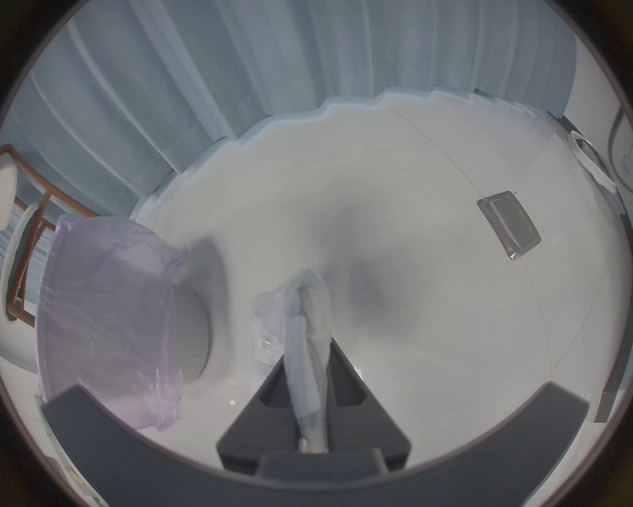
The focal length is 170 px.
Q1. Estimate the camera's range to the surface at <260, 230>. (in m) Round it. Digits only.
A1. 0.29

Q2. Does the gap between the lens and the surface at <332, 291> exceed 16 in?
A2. Nope

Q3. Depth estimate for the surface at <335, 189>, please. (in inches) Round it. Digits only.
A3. 11

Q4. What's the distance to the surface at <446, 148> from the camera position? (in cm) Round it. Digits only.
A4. 27

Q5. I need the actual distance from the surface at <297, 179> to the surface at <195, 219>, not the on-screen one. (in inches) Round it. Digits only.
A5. 10

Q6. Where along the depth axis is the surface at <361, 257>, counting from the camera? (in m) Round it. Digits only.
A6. 0.23

